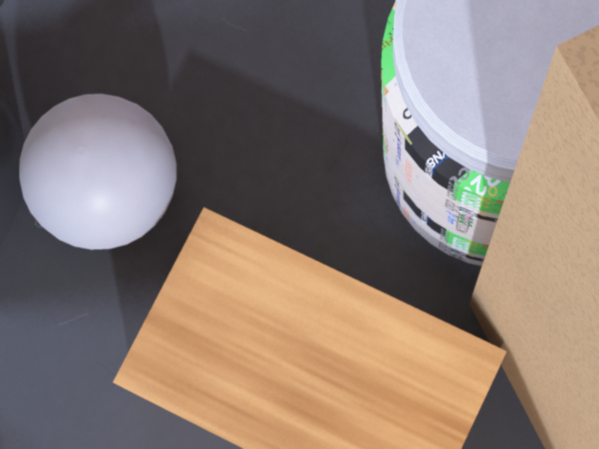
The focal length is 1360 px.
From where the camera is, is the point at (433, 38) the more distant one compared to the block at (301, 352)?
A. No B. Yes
A
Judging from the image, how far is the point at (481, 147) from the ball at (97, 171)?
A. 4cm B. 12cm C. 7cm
B
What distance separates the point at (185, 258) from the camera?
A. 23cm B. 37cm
B
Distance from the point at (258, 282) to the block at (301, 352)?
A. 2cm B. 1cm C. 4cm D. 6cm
A
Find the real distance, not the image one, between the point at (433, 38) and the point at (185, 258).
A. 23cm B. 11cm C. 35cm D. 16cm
B
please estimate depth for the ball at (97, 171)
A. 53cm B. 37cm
B
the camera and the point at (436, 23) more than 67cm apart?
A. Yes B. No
B
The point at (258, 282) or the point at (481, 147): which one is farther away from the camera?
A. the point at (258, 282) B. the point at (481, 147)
A
